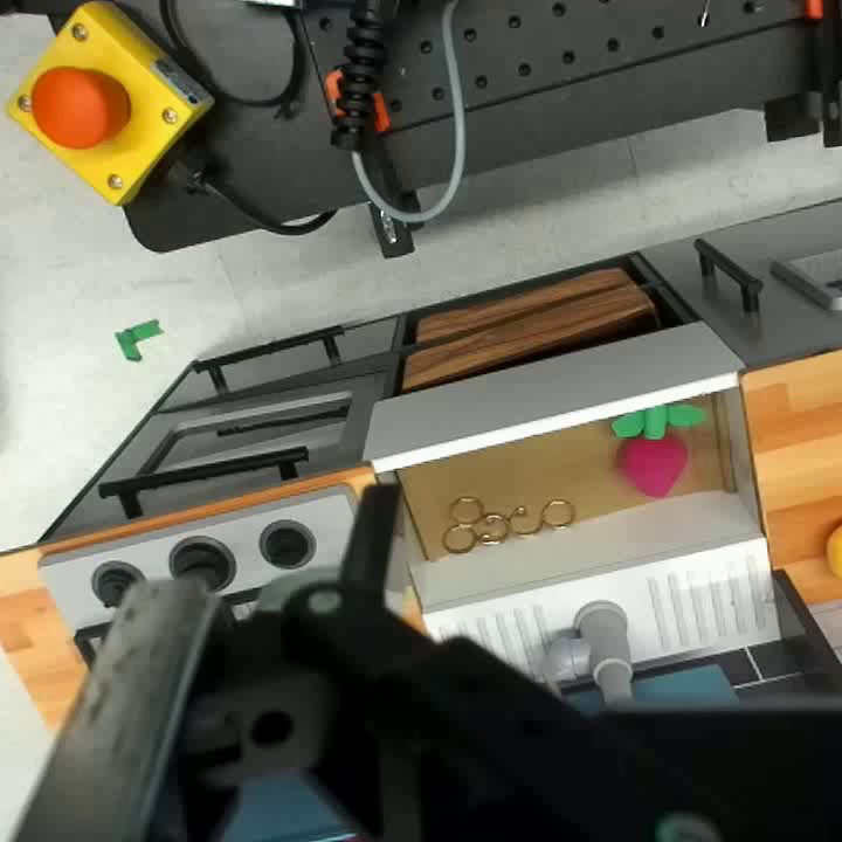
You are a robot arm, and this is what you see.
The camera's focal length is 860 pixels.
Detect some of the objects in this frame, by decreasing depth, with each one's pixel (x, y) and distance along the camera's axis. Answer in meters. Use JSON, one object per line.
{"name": "wooden cutting board", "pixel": [601, 305], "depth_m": 1.074}
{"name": "green plastic piece", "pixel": [651, 423], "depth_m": 0.806}
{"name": "yellow toy", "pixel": [104, 98], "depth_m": 0.571}

